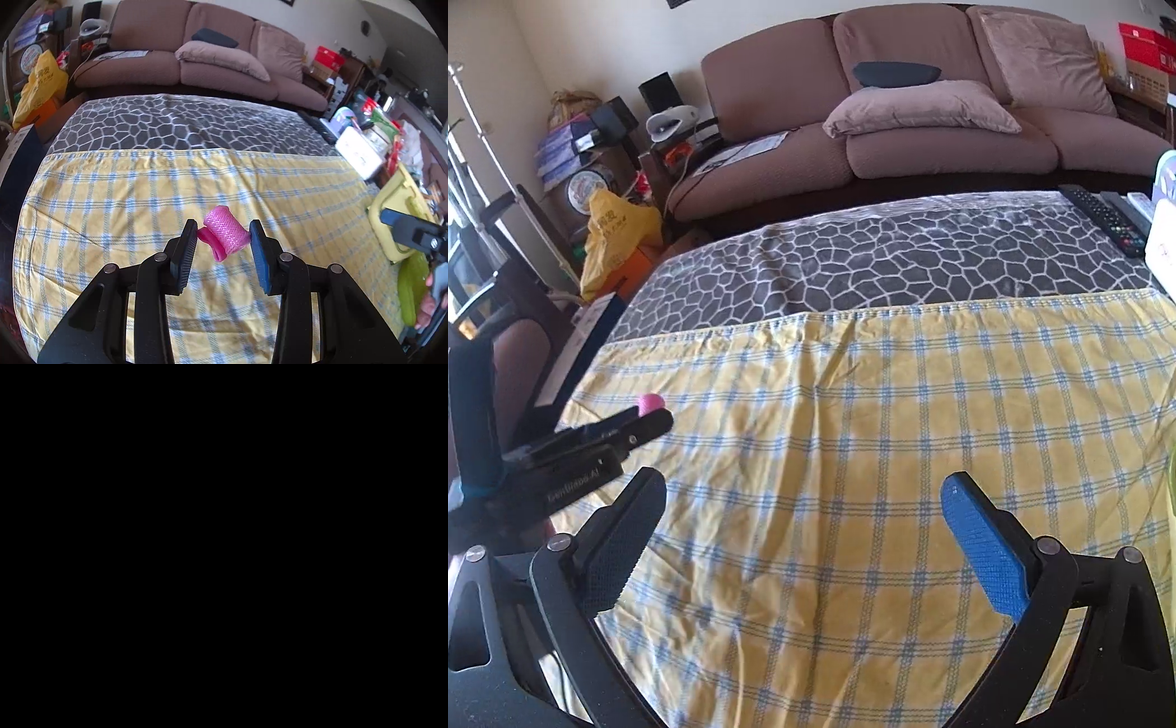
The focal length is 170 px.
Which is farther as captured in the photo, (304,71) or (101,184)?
(304,71)

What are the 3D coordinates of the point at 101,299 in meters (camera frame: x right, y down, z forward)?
(-0.046, 0.045, 0.042)

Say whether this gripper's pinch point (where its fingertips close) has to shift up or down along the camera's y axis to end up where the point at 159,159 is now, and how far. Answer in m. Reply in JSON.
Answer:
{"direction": "up", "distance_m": 0.066}

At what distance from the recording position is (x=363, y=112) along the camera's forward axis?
1.911ft

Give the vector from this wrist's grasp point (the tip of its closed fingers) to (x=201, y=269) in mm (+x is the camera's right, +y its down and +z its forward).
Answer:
(-21, 54, 26)

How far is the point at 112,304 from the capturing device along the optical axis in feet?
0.138

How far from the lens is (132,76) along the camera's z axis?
650 mm

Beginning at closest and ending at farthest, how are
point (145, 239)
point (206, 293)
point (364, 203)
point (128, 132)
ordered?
point (206, 293) < point (145, 239) < point (128, 132) < point (364, 203)

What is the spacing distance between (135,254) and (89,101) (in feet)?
1.317

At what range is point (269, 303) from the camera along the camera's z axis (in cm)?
14.3

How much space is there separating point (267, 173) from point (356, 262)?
0.230 m

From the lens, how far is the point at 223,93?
2.902ft

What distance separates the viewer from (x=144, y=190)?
199mm

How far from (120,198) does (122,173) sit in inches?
1.64

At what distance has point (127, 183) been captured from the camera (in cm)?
19.8

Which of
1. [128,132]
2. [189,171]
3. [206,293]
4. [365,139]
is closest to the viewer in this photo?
[206,293]

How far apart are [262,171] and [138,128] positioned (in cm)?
23.3

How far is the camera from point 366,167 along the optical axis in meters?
0.385

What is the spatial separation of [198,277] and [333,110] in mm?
2311

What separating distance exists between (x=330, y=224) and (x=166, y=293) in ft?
0.923

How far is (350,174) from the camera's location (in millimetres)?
393

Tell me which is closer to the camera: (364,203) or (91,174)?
(91,174)

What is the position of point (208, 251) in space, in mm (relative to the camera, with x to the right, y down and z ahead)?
(-15, 75, 172)

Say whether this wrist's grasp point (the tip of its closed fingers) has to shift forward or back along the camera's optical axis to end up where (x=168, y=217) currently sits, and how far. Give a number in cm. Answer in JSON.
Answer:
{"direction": "forward", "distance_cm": 5.5}

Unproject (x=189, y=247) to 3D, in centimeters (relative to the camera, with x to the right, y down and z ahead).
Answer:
(-1.9, 3.6, 8.9)

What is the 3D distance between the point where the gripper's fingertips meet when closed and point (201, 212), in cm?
7.6

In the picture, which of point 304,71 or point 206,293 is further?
point 304,71
